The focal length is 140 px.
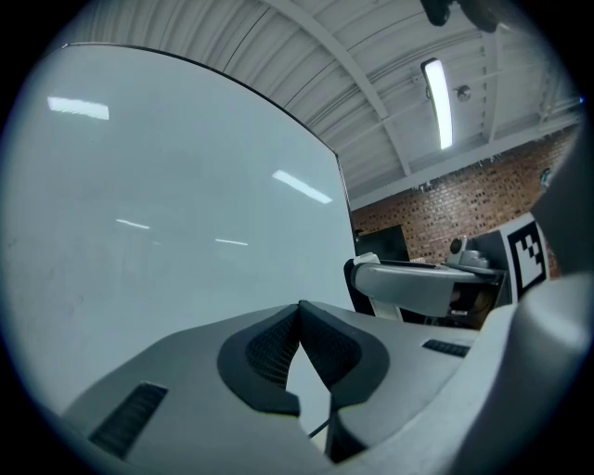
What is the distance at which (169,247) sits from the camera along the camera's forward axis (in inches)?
4.53

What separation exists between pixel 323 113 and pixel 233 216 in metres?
1.55

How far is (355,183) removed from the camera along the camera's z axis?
2180 millimetres

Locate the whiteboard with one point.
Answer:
[166,212]

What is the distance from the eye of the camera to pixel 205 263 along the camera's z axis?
13.8 centimetres

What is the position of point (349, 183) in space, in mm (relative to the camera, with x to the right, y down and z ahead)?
(870, -881, 2178)

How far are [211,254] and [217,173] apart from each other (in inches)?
4.36

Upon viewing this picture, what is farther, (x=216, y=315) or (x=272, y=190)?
(x=272, y=190)

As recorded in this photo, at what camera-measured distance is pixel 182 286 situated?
0.12m

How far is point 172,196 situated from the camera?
0.12 m

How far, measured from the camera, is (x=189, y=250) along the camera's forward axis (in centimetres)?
12.9

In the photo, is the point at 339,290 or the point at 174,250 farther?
the point at 339,290

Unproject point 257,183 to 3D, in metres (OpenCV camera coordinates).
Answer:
(-0.064, -0.085, 0.214)

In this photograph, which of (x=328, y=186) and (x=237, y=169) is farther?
(x=328, y=186)

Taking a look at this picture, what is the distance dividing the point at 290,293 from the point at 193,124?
1.000 ft

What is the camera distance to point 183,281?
0.386 feet

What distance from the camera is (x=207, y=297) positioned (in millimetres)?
130

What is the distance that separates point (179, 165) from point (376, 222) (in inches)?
90.89
